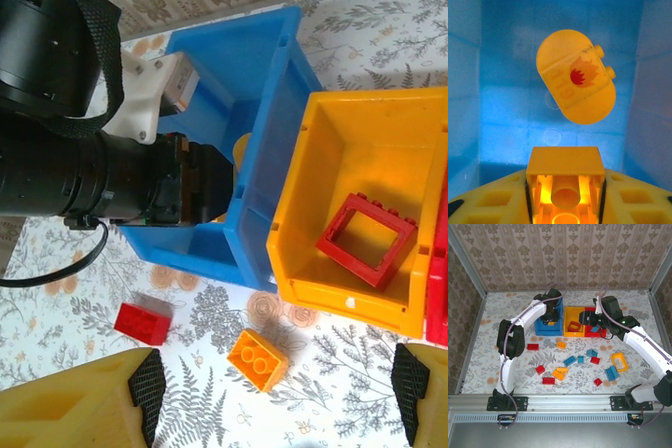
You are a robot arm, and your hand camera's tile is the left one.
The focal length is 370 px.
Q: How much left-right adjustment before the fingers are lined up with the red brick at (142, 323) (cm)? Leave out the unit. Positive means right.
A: -14.5
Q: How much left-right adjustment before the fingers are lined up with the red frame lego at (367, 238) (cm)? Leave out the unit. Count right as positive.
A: 8.6
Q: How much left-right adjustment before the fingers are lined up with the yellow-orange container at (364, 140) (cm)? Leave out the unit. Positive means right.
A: 8.9
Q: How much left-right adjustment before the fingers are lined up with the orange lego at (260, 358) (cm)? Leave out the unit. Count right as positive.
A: -1.2
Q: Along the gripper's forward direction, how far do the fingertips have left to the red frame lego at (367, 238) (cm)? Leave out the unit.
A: 22.4
